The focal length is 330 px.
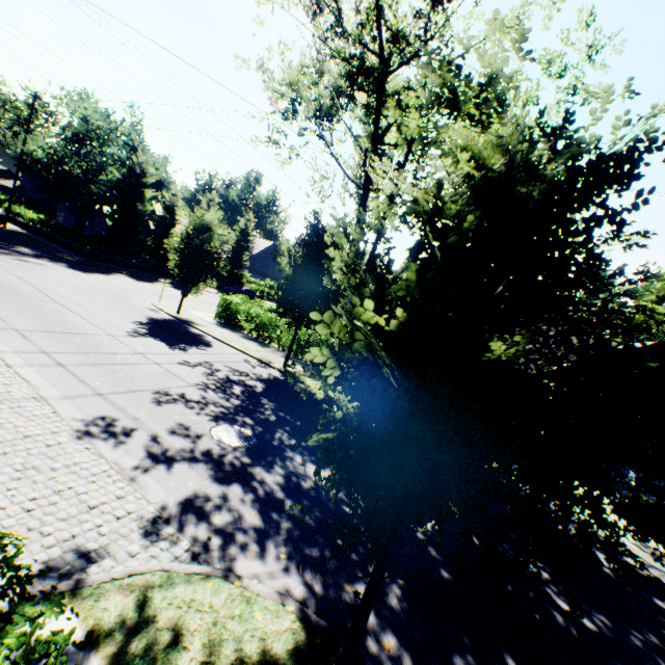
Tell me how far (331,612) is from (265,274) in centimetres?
7587

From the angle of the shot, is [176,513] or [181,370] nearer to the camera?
[176,513]

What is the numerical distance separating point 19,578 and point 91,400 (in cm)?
641

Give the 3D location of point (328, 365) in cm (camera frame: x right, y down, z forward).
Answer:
(-3, 25, 254)

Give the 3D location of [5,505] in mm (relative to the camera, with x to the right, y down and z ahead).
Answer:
(-4277, 2264, 4352)

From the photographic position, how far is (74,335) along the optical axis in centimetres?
1102

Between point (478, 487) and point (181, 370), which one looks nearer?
point (478, 487)

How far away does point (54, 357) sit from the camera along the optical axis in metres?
8.95

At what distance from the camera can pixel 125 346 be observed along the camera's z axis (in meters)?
11.6

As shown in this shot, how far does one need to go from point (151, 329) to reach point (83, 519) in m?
11.5

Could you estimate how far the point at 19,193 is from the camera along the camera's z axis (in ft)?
186

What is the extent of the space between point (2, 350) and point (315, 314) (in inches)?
402

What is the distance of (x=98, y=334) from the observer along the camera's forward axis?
39.1ft

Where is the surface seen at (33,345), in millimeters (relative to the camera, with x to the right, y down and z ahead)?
(-8297, 361, 9234)

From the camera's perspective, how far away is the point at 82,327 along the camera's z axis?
1198 cm

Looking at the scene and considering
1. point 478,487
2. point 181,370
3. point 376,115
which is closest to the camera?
point 478,487

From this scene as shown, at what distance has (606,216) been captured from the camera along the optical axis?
100 inches

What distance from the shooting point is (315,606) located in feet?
14.9

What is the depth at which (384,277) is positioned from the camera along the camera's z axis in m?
3.32

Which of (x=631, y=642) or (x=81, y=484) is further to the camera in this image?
(x=631, y=642)

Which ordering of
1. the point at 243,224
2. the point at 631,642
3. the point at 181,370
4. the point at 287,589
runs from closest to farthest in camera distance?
the point at 287,589, the point at 631,642, the point at 181,370, the point at 243,224

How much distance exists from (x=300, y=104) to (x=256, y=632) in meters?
23.5

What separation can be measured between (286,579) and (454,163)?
18.3 ft
